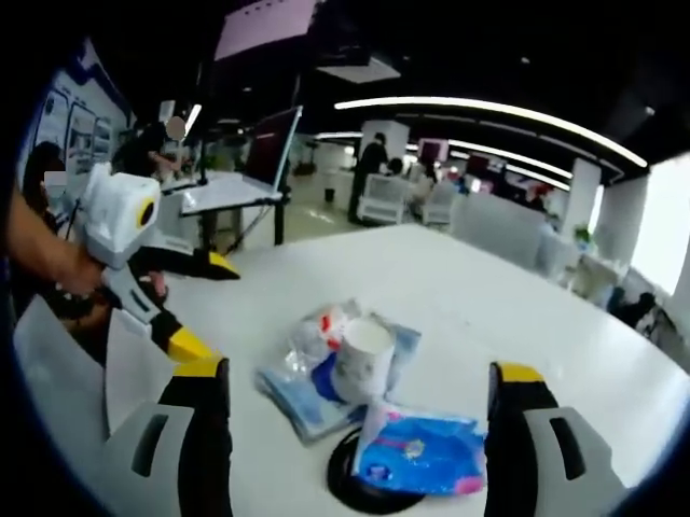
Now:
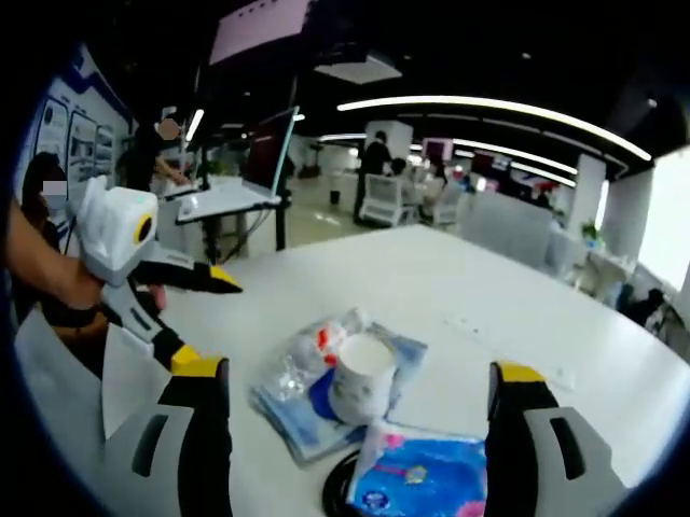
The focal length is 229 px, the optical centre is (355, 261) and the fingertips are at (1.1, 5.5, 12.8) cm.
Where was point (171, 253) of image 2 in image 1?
[170, 239]
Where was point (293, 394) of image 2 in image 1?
[297, 376]
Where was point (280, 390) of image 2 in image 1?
[285, 371]
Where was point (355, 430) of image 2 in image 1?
[356, 409]
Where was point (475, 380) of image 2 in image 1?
[469, 368]
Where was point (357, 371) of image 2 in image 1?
[360, 348]
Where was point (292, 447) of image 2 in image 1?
[298, 426]
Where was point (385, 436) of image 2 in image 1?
[385, 413]
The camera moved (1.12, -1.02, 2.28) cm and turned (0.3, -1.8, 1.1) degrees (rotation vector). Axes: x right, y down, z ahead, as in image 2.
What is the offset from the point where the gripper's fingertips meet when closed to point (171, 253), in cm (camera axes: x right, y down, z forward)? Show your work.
In image 1: (170, 239)
Lens distortion: too large to triangulate
Estimated depth ~ 18.9 cm
Right of the camera ~ -20.0 cm
Down from the camera ~ -0.9 cm
Offset = (right, down, depth) - fingertips = (-20.0, -0.9, 18.9) - (1.1, 5.5, 12.8) = (-21.1, -6.4, 6.1) cm
Between the fingers? no
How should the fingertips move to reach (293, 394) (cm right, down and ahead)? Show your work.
In image 1: (297, 376)
Lens distortion: too large to triangulate
Estimated depth ~ 22.2 cm
Right of the camera ~ -7.0 cm
Down from the camera ~ 15.1 cm
Offset = (right, down, depth) - fingertips = (-7.0, 15.1, 22.2) - (1.1, 5.5, 12.8) = (-8.1, 9.6, 9.4) cm
Between the fingers? no
